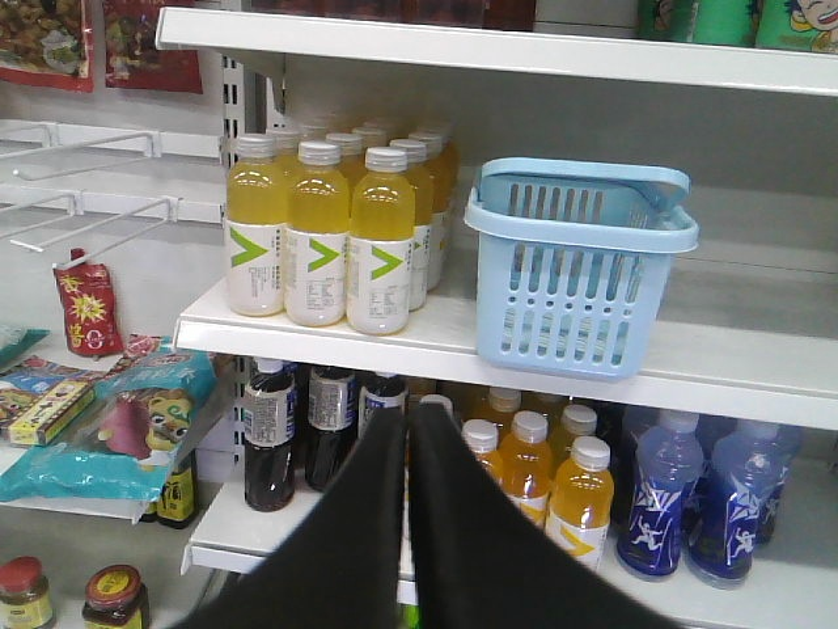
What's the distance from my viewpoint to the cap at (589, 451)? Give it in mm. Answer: 696 mm
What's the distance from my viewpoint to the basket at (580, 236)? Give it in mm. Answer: 531 mm
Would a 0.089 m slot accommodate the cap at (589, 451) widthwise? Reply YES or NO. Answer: YES
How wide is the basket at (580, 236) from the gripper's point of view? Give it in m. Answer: 0.159 m
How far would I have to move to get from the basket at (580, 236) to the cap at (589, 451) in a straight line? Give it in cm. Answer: 27.8 cm
